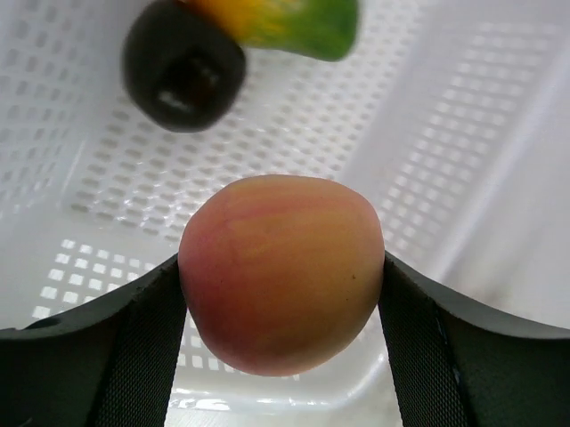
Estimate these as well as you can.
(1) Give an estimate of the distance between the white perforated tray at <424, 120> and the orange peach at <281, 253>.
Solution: Straight line: 0.21 meters.
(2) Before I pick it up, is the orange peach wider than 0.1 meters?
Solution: No.
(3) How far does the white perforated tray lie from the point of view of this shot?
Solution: Estimated at 0.26 meters.
